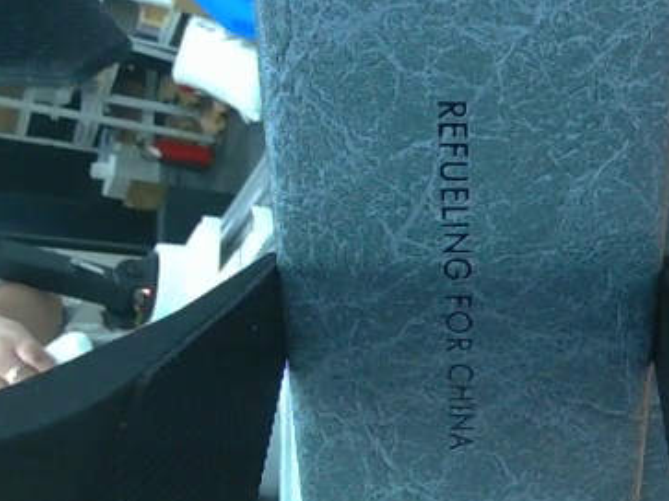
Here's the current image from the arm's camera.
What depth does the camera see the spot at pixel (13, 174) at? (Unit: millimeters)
The depth is 5715 mm.
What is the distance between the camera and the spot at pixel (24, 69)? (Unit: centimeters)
Close to 14.8 cm.
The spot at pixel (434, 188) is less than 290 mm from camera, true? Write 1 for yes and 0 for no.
1
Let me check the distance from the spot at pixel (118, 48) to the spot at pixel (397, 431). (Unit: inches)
Somewhere around 3.3 in.
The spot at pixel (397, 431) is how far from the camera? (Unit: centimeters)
14.6 cm or so.
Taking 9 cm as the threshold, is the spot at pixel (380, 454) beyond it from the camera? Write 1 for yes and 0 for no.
1
